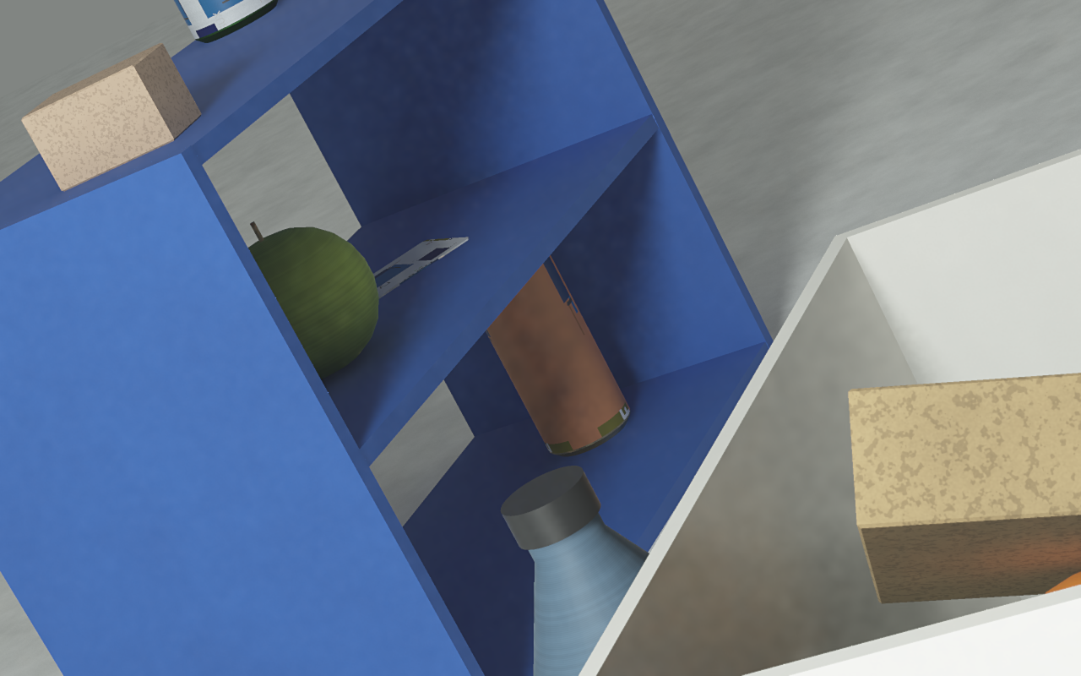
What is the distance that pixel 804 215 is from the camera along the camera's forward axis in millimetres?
1724

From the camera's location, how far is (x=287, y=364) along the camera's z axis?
109.3cm

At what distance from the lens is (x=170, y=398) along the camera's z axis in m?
1.12

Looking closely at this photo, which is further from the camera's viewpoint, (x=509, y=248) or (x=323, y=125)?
(x=323, y=125)

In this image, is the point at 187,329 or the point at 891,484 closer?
the point at 891,484

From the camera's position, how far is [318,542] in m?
1.13

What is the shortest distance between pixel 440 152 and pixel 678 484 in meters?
0.28

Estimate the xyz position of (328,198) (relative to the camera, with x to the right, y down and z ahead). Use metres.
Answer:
(-0.218, -0.143, 2.615)

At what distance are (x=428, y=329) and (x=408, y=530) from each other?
0.27 metres

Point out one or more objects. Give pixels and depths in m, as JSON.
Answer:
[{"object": "can", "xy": [558, 366], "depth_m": 1.441}]

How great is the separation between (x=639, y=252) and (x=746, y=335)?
0.260 feet

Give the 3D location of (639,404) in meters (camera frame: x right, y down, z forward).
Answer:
(0.058, 0.039, 1.493)

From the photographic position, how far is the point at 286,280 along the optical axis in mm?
1215

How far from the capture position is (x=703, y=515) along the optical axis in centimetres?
68.5

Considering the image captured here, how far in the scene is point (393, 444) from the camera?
5.557ft

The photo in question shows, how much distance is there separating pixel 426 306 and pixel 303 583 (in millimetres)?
199

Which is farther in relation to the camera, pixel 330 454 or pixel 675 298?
pixel 675 298

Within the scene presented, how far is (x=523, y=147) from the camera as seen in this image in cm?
148.8
